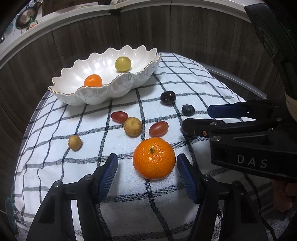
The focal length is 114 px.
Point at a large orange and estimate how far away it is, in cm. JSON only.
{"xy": [153, 158], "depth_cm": 10.0}
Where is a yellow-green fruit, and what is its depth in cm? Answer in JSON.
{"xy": [122, 63], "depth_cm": 27.2}
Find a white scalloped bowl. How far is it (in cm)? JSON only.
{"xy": [97, 92], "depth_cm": 15.6}
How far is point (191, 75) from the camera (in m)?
0.265
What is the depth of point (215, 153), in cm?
5.9
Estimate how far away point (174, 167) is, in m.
0.127
